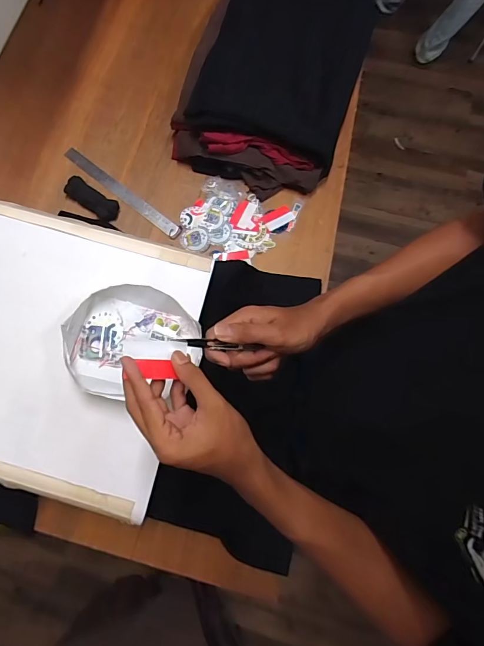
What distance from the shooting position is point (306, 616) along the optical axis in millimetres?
1461

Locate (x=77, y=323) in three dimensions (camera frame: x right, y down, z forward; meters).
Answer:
(-0.247, -0.010, 0.544)

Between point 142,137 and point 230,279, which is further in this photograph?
point 142,137

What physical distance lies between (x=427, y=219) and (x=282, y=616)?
1617mm

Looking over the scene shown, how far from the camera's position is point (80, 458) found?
550 mm

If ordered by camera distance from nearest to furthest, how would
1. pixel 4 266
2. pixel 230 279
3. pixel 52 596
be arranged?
pixel 4 266 < pixel 230 279 < pixel 52 596

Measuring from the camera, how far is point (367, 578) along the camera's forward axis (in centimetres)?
38.6

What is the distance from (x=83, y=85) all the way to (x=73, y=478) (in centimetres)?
83.3

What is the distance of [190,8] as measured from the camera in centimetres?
88.3

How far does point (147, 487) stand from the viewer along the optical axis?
563 millimetres

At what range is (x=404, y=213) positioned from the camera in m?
1.75

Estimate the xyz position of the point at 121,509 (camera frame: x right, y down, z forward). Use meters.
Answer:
(-0.171, 0.242, 0.548)

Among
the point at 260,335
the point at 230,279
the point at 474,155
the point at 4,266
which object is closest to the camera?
the point at 260,335

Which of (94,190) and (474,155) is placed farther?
(474,155)

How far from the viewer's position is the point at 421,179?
1.79 meters

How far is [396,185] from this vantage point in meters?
1.77

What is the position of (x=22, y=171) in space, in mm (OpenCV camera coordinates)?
(-495, -351, 765)

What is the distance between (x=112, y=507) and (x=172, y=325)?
263mm

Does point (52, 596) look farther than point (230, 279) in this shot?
Yes

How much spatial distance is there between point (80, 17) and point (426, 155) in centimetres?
161.7

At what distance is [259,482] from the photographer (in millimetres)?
373

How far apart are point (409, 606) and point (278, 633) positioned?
129.2cm

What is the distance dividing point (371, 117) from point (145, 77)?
1.34m
